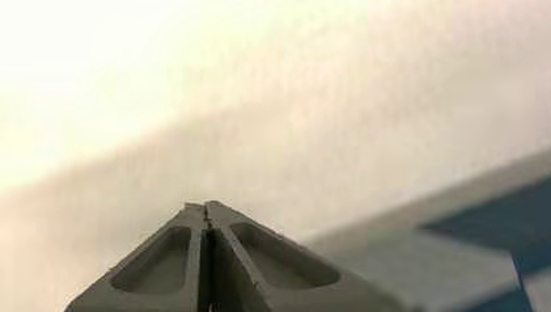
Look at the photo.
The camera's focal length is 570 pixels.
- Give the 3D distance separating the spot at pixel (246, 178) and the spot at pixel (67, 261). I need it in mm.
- 97 mm
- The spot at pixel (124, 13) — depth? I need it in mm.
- 273 mm
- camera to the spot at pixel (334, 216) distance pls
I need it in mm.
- 297 mm
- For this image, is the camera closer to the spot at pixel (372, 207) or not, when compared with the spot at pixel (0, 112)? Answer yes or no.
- No
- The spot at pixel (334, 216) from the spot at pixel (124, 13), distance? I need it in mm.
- 146 mm
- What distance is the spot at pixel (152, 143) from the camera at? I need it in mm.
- 276 mm
